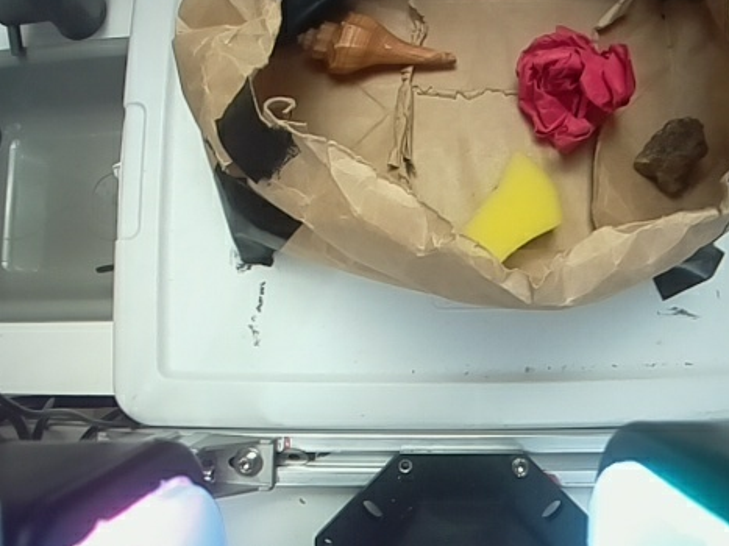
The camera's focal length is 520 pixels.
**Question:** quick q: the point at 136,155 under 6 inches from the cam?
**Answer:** Nope

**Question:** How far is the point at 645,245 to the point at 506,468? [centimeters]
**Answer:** I'd say 15.1 centimeters.

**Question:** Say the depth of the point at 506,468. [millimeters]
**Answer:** Close to 265 millimeters.

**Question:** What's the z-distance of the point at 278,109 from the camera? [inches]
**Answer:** 6.9 inches from the camera.

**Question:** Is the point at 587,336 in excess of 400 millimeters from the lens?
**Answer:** Nope

